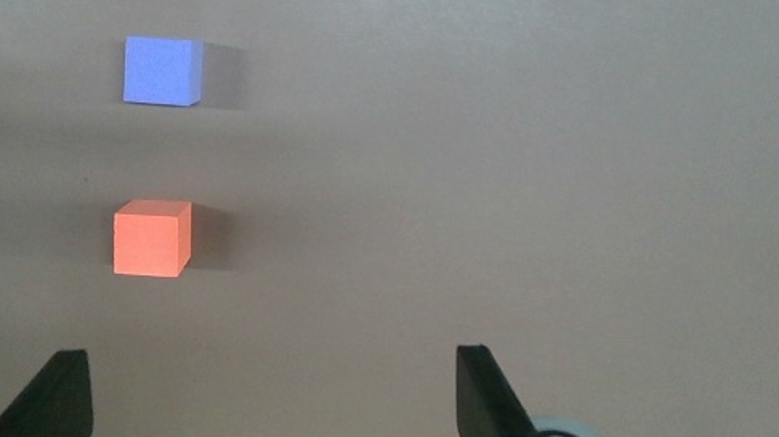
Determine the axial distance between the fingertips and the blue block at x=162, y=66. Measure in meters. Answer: 0.413m in the pointing direction.
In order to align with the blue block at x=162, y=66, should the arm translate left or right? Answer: Going by the photo, left.
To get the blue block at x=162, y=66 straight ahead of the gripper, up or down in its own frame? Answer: It's up in the gripper's frame.
